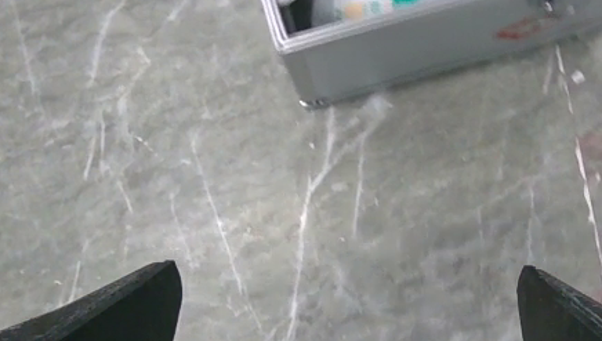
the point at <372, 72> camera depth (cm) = 31.5
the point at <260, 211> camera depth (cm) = 35.6
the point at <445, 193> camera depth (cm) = 34.5
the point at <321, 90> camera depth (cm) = 32.3
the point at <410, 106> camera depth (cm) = 35.3
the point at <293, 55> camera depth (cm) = 24.9
